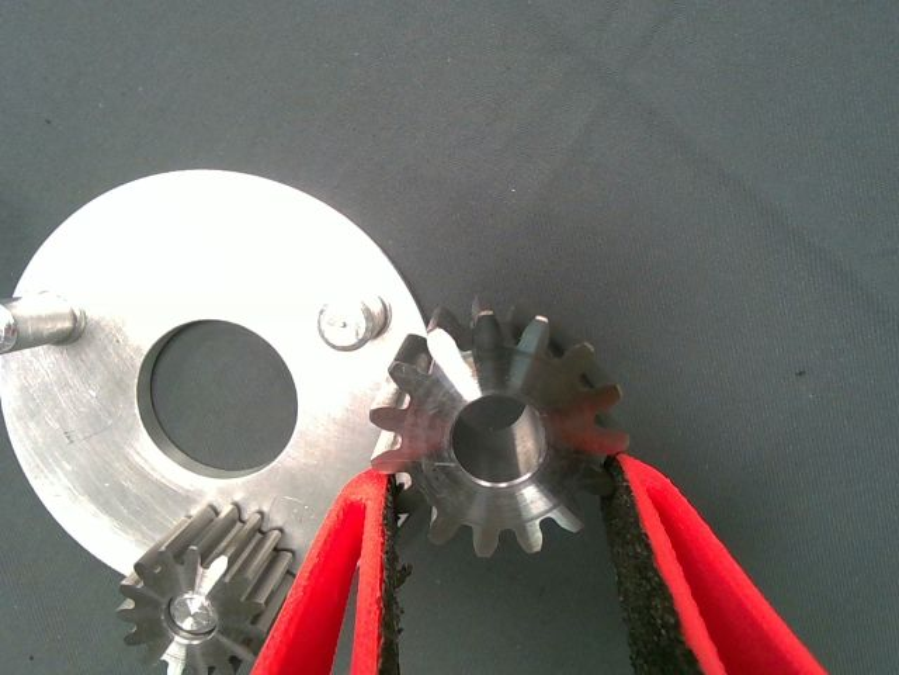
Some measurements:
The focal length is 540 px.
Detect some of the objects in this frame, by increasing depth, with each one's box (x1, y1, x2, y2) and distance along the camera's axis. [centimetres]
- metal pin: [319, 297, 389, 352], 13.6 cm
- metal pin: [0, 292, 86, 354], 14.6 cm
- round metal plate: [0, 170, 423, 574], 15.8 cm

